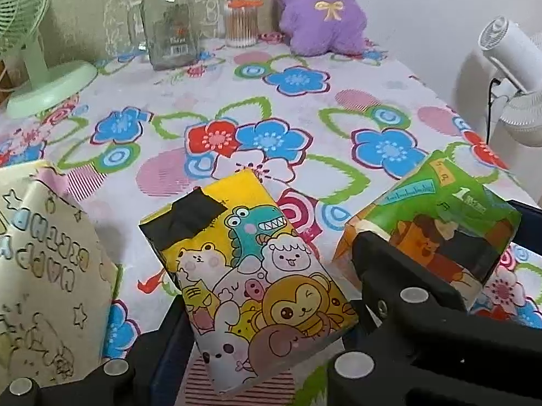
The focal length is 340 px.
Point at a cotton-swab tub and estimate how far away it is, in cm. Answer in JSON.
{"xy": [243, 23], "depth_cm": 47.4}
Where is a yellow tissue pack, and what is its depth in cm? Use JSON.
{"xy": [253, 272], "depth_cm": 10.7}
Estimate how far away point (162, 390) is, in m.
0.072
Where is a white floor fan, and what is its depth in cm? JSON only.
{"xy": [537, 86], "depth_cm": 47.8}
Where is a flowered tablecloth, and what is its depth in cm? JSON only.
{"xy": [264, 141], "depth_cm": 30.5}
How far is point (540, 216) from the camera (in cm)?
10.8
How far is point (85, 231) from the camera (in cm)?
16.5
